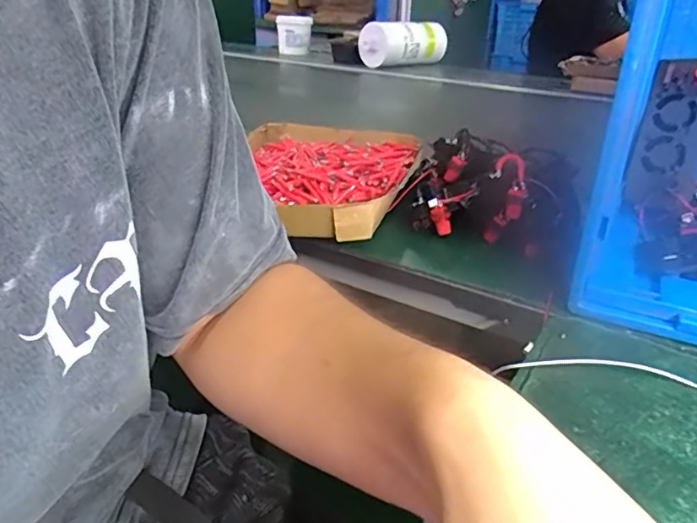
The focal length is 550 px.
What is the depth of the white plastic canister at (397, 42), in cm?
177.0
